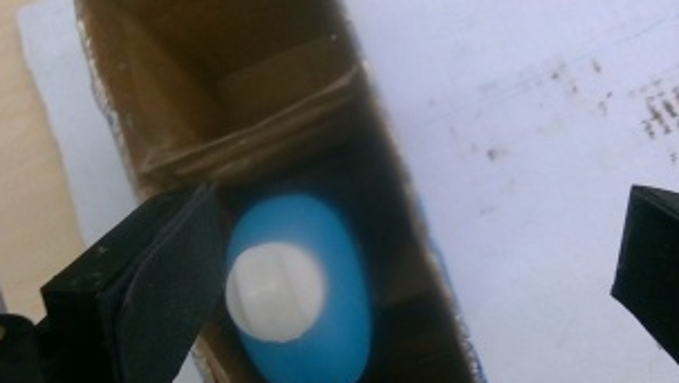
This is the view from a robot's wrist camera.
From where this photo was taken, how far away is the spot at (438, 110)? Roughly is fine. Use a full sentence. From the viewpoint of this photo, the spot at (438, 110) is 36cm away.
Depth of the spot at (229, 66) from the viewer? Roughly is fine. Use a full sentence. Seen from the camera, the spot at (229, 66) lies at a depth of 35cm.
Give me the depth of the spot at (256, 61). Roughly is fine. Use a full sentence. The distance from the camera to the spot at (256, 61) is 36cm.
The spot at (254, 267) is how far from the camera? Roughly is fine. Use a full sentence. The camera depth at the spot at (254, 267) is 16cm.
So is the spot at (63, 249) further from the camera than 70cm, would you say? no
